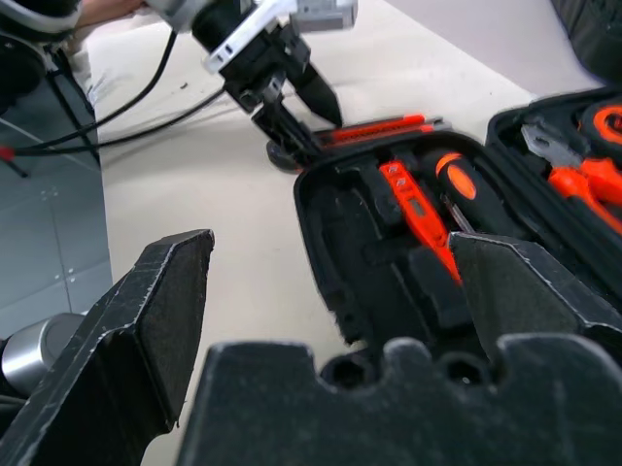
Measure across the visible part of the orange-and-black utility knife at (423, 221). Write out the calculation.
Physical size ≈ 2.0 cm
Endpoints: (411, 230), (437, 213)
Size in the image = √((437 - 411)² + (230 - 213)²) = 31 px
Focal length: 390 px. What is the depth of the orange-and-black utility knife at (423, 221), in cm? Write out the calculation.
Distance from the camera = focal length · physical size / size in the image = 390 · 2.0 / 31 = 25.2 cm
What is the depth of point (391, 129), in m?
0.319
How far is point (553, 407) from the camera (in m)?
0.043
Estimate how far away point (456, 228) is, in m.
0.241
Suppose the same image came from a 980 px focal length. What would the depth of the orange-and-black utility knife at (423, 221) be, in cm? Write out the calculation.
Distance from the camera = focal length · physical size / size in the image = 980 · 2.0 / 31 = 63.2 cm
